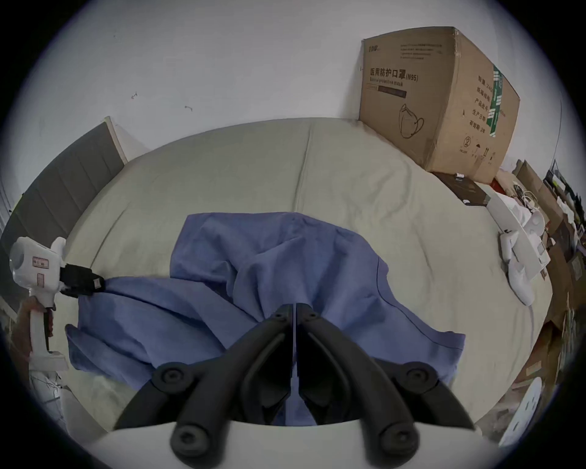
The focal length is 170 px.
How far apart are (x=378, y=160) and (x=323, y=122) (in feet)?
1.376

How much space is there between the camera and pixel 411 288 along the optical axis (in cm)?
18.8

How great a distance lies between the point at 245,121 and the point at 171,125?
1.450 feet

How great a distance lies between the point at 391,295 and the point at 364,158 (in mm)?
382

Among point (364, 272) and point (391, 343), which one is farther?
point (364, 272)

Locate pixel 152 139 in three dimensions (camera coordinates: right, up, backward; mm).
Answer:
(-847, 571, -711)

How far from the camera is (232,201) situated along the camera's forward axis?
0.314 m

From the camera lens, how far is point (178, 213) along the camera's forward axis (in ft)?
0.996

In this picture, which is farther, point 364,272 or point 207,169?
point 207,169

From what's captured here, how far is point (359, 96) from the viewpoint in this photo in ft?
2.276

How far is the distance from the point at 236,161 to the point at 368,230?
37.6 cm

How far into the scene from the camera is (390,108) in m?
0.498

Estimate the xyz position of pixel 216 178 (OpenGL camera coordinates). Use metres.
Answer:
(-0.184, 0.136, -0.378)

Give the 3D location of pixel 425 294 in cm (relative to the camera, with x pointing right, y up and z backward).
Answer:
(17.7, -8.0, -17.9)

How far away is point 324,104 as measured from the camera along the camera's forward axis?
0.731m

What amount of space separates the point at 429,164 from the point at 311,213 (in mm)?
443

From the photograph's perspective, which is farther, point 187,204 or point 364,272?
point 187,204

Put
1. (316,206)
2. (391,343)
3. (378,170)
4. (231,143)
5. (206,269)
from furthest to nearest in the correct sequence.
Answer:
1. (231,143)
2. (378,170)
3. (316,206)
4. (206,269)
5. (391,343)

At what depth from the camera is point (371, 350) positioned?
14.1cm

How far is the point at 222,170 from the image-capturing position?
403 millimetres

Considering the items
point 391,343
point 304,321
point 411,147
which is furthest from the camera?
point 411,147

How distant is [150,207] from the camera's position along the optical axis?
0.329m

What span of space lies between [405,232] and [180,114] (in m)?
1.102
